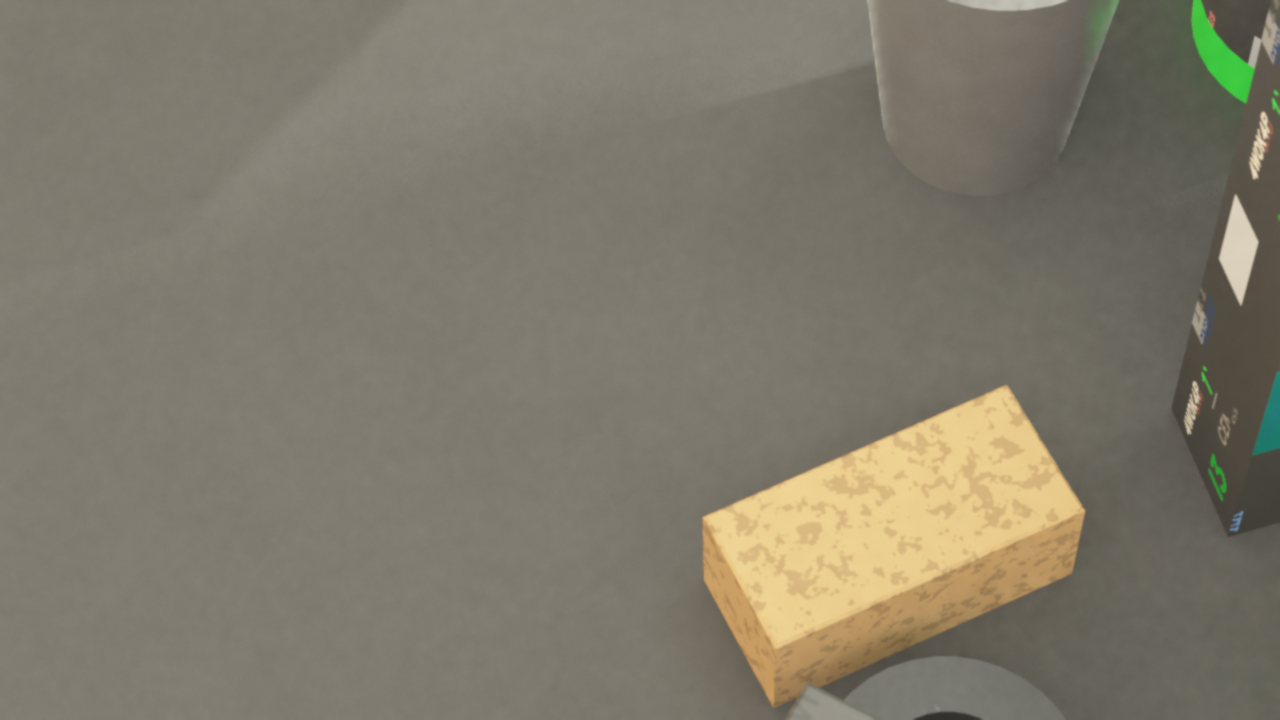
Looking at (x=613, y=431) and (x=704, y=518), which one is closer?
(x=704, y=518)

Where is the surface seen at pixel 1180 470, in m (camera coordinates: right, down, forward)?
(0.124, 0.025, 0.731)

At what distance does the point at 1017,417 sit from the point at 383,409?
0.490 feet

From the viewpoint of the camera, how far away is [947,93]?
727mm

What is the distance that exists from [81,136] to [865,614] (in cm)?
23.9

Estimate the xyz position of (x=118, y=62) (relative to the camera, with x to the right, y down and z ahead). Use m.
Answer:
(-0.130, -0.074, 0.796)

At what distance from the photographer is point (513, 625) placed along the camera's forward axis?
71.5 cm

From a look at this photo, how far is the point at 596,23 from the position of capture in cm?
79.8

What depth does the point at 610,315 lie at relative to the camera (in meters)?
0.755

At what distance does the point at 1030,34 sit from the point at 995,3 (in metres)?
0.014

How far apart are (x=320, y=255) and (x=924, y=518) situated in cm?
16.9

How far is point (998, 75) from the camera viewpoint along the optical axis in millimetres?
715

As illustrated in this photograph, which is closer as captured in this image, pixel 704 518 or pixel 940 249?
pixel 704 518

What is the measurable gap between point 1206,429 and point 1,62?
0.312 metres

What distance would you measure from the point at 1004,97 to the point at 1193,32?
89 millimetres

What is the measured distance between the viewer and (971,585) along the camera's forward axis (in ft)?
2.285

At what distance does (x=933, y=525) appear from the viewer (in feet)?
2.261

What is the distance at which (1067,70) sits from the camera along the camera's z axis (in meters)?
0.723

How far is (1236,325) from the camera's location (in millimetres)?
674

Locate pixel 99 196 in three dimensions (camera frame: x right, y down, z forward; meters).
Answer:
(-0.132, -0.040, 0.776)

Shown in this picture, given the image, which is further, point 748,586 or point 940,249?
point 940,249
